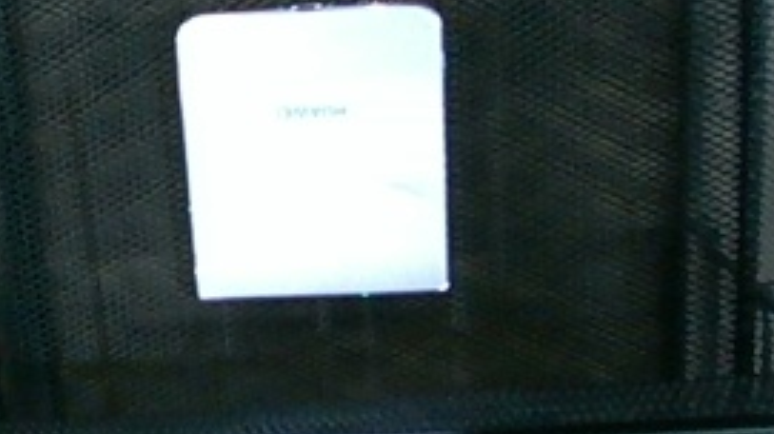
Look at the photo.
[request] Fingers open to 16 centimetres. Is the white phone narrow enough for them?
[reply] yes
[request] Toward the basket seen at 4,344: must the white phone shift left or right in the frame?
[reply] left
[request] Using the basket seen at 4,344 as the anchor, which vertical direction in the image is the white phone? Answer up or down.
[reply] up
